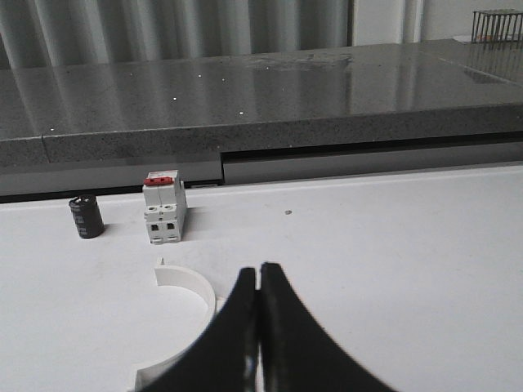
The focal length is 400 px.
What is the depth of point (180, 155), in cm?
56.7
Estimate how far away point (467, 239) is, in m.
0.440
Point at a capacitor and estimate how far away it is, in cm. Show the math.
Position in the image: (84, 206)
Endpoints: (80, 195), (94, 237)
Apparent size = √((94 - 80)² + (237 - 195)²) = 44 px
Real size ≈ 5.3 cm
Depth = focal length × real size / apparent size = 400 × 5.3 / 44 = 48.2 cm
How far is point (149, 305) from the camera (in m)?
0.381
